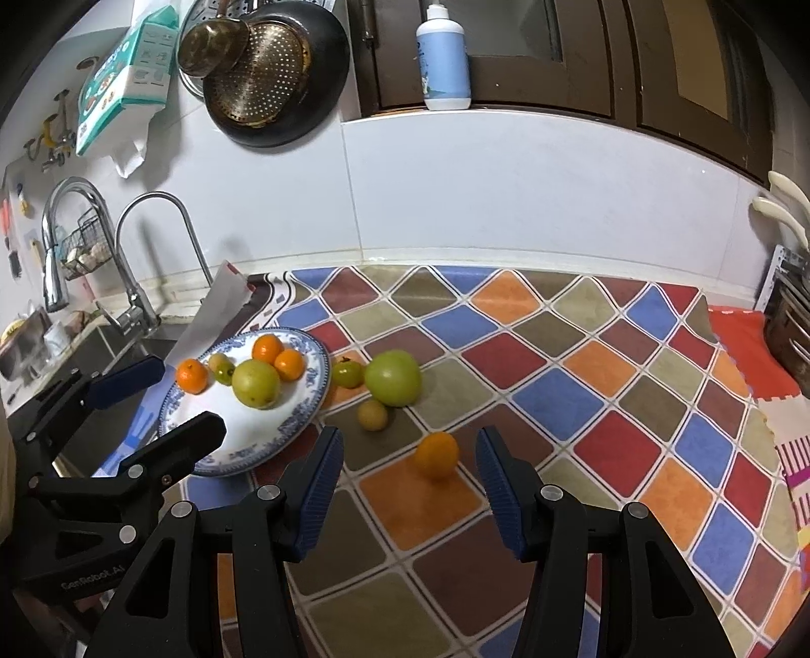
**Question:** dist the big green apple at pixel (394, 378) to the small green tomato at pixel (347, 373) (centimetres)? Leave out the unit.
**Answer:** 6.0

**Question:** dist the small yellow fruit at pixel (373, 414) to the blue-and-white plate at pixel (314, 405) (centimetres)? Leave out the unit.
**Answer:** 6.1

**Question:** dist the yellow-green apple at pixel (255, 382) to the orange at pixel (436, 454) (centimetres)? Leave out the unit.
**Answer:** 17.8

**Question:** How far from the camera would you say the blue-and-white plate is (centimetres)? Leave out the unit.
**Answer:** 27.5

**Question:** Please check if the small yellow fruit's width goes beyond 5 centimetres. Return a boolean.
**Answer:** False

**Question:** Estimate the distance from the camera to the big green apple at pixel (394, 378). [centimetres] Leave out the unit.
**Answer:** 25.9

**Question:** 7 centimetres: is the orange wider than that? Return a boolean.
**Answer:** False

